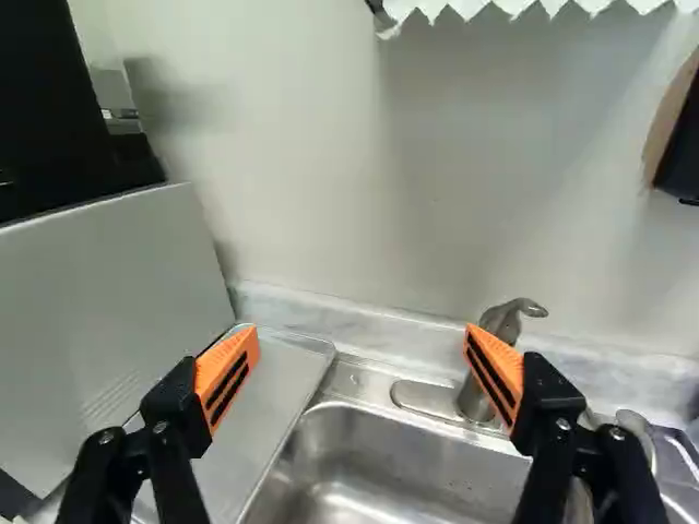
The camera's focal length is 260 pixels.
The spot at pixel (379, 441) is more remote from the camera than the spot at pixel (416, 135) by 6.2 cm.
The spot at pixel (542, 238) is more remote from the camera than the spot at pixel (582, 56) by 9.4 cm.
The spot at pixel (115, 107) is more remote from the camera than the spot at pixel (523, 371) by 19.1 cm.
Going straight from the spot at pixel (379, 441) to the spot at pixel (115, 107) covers 59.1 cm.
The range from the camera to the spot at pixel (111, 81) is 30.8 cm.
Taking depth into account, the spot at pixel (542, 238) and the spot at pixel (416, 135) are 22.5 cm apart.
